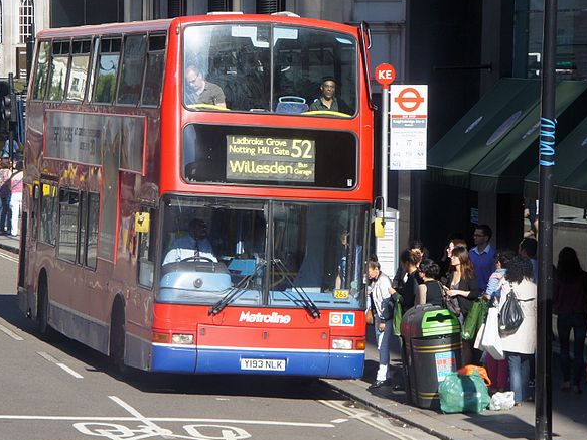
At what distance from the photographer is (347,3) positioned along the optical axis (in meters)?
28.4

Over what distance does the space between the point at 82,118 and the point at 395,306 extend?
17.1 feet

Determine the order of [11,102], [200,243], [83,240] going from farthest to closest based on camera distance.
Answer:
1. [11,102]
2. [83,240]
3. [200,243]

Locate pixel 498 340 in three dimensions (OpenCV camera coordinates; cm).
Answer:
(224, 132, 1605)

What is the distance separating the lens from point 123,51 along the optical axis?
60.4ft

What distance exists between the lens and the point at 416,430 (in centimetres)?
1551

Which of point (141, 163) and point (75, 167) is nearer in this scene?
point (141, 163)

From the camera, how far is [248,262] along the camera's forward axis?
1658 centimetres

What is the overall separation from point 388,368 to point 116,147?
14.4ft

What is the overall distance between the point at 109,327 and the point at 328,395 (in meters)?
2.94

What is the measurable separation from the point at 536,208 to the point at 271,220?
6.29 metres

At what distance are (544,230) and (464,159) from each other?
8.53 meters

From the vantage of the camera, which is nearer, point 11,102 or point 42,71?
point 42,71

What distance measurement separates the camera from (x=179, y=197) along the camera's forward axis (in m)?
16.4

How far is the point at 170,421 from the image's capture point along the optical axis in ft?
50.2

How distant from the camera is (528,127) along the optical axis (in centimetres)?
2115

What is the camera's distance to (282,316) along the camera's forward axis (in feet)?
54.8

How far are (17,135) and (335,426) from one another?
3746 centimetres

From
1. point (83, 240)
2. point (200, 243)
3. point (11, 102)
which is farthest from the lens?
point (11, 102)

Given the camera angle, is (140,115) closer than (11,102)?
Yes

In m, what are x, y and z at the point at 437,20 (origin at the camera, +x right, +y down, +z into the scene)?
(2.55, -3.54, 26.07)

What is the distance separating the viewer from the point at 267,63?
16733 mm

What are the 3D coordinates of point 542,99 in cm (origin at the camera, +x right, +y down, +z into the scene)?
(246, -119, 1456)
